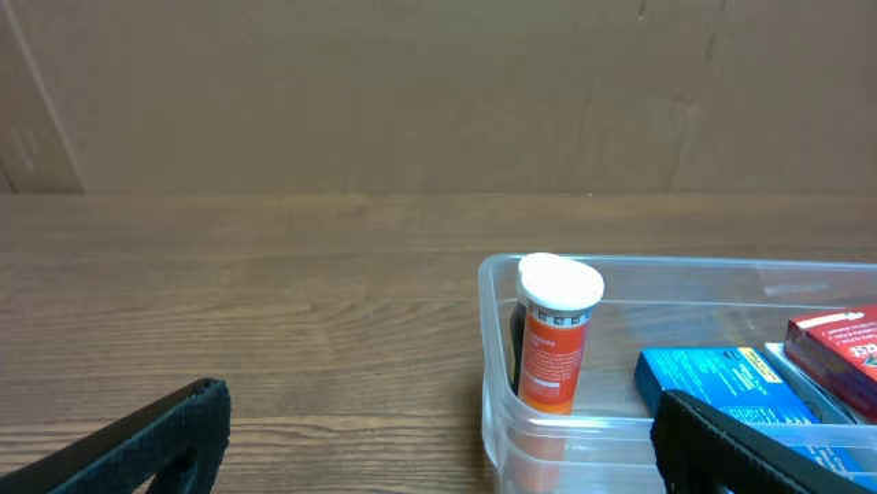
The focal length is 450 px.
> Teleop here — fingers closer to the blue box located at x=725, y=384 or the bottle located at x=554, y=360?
the bottle
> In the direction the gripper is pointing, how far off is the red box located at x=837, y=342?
143 mm
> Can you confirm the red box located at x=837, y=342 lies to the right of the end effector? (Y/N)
Y
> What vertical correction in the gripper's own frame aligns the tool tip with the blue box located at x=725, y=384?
129 mm down
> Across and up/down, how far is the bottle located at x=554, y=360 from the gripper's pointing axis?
48 mm right, 52 mm down
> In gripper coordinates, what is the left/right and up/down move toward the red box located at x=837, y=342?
240 mm right, 95 mm down
